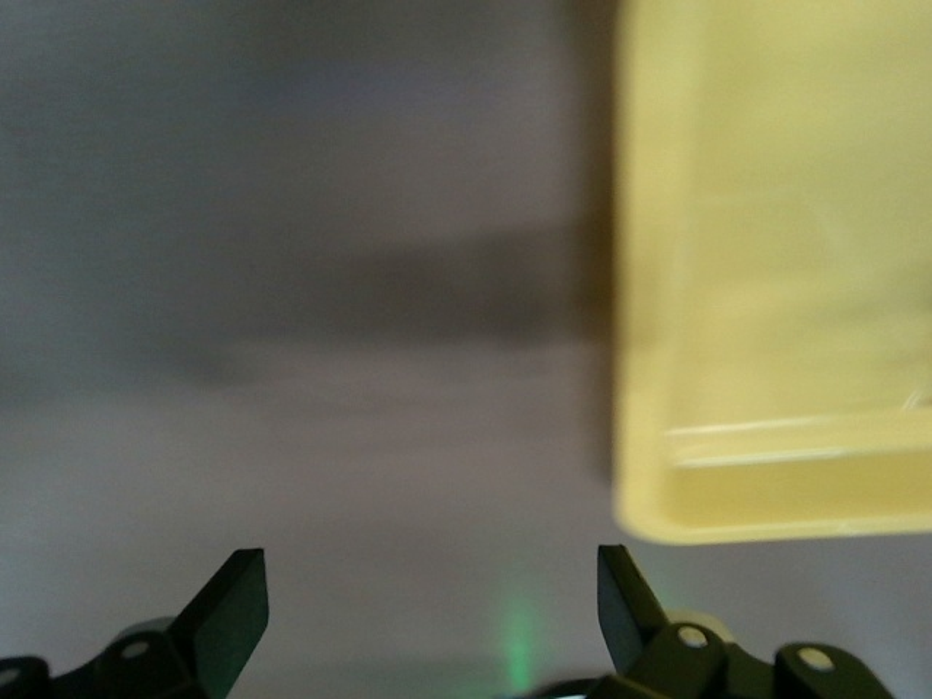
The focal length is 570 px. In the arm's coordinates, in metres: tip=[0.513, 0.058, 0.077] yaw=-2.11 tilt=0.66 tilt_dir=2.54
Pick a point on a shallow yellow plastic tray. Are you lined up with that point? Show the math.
Shallow yellow plastic tray: pixel (775, 345)
Where the gripper would land if lowered vertically: (448, 364)
Gap right in the image ≈ 0.123 m
Gap up in the image ≈ 0.012 m
Image right, in the arm's axes = (cos(yaw), sin(yaw)) = (cos(-2.11), sin(-2.11)) = (-0.513, -0.858)
Image up, in the arm's axes = (-sin(yaw), cos(yaw)) = (0.858, -0.513)
Move = gap right · image right + gap up · image up = 0.123 · (-0.513, -0.858) + 0.012 · (0.858, -0.513) = (-0.053, -0.112) m
Goal = tip + move = (0.513, 0.058) + (-0.053, -0.112) = (0.460, -0.054) m
Length of the move = √((-0.053)² + (-0.112)²) = 0.124 m
Lined up (within 0.02 m)? 0.124 ≥ 0.02, so no
